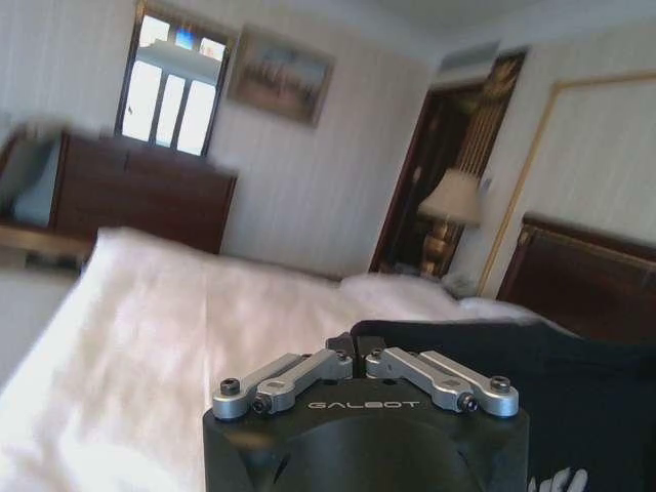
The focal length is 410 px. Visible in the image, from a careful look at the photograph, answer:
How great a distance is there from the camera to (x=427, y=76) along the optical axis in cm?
378.5

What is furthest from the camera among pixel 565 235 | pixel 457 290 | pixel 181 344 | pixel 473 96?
pixel 473 96

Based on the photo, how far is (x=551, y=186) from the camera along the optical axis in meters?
2.323

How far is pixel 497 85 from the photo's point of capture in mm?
2881

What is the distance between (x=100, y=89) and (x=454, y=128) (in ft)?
9.569

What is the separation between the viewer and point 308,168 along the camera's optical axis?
3.666m

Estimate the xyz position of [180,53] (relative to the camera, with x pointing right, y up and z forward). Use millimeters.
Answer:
(-1128, 1500, 3055)

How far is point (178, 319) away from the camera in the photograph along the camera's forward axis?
1.029 metres

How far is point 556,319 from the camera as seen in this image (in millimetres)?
2093

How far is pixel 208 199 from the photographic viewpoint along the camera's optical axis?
300.3 cm

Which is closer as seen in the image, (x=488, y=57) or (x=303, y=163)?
(x=488, y=57)

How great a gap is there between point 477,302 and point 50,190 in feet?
10.155

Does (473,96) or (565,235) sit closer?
(565,235)

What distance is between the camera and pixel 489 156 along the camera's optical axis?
2.843 meters

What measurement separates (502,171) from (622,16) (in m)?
0.990

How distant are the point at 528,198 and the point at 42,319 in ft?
8.115

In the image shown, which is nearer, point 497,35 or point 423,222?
point 497,35

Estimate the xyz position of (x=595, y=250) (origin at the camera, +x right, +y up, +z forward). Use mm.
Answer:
(1300, 2, 1965)

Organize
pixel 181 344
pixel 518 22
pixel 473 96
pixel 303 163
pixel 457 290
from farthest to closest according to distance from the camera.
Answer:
1. pixel 303 163
2. pixel 473 96
3. pixel 518 22
4. pixel 457 290
5. pixel 181 344

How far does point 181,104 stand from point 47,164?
1.079 metres

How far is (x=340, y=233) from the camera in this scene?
155.14 inches

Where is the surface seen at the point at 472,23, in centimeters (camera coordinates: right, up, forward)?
(111.7, 178.7, 314.5)

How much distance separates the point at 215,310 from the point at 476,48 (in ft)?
10.311
